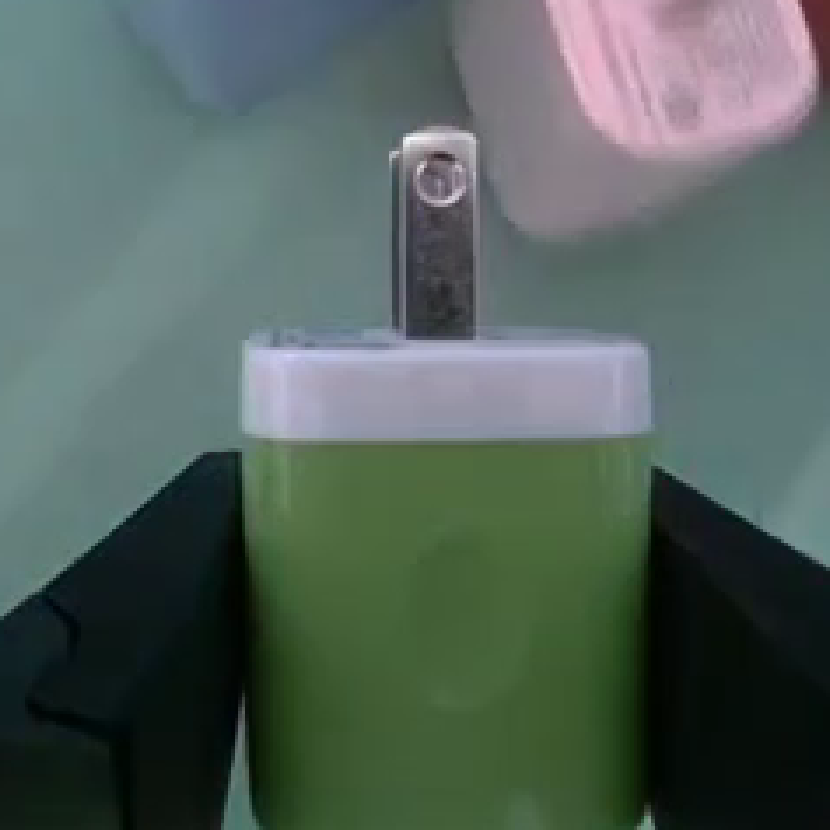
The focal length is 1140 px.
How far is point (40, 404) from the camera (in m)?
0.153
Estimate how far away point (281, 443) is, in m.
0.084
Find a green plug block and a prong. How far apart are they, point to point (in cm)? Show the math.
Green plug block: at (450, 632), depth ~ 8.3 cm
Prong: at (436, 225), depth ~ 9.3 cm
Difference across the image ~ 3.0 cm
Depth difference = 9.3 - 8.3 = 1.0 cm
Distance = sqrt(difference across the image**2 + depth difference**2) = sqrt(3.0**2 + 1.0**2) = 3.2 cm
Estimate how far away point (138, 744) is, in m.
0.061
